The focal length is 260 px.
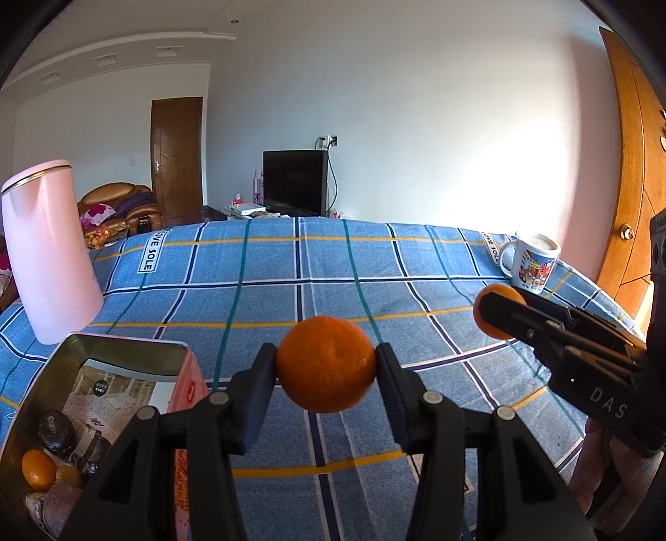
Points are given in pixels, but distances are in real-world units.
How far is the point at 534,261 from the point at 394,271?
0.856ft

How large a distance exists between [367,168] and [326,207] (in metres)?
0.426

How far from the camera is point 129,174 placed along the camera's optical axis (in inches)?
109.55

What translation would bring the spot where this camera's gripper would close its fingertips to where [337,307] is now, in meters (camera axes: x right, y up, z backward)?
(0.014, 0.008, -0.169)

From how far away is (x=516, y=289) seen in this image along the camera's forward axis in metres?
0.137

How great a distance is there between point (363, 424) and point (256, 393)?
116 millimetres

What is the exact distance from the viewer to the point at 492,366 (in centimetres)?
21.1

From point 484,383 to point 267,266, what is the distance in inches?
11.81

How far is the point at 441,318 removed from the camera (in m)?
0.286

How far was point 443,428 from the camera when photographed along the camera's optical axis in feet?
0.197

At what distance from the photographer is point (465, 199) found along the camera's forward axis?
106.9cm

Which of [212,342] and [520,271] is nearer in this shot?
[212,342]

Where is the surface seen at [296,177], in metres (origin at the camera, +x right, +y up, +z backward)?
(-0.211, 0.765, -1.693)

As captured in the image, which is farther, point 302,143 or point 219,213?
point 219,213

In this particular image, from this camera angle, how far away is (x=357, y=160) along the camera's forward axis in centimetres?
146.9

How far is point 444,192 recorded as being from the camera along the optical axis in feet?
3.726

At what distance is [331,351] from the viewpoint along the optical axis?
0.103 metres

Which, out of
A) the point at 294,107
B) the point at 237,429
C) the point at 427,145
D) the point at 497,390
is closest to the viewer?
the point at 237,429

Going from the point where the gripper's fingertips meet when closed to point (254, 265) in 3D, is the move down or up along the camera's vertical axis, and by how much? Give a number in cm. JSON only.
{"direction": "up", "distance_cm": 6.2}

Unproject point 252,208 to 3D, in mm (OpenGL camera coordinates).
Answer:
(-633, 657, -2066)

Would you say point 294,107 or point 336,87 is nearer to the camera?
point 336,87

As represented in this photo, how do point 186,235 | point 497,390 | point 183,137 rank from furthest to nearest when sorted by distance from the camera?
point 183,137, point 186,235, point 497,390

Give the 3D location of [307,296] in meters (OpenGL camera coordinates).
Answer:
(-0.022, -0.015, -0.313)

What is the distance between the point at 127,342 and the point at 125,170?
4.263m

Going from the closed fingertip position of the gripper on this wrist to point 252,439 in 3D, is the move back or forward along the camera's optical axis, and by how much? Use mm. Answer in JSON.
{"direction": "back", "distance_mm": 61}

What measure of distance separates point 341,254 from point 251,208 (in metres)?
1.949

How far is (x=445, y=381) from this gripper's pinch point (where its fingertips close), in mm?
138
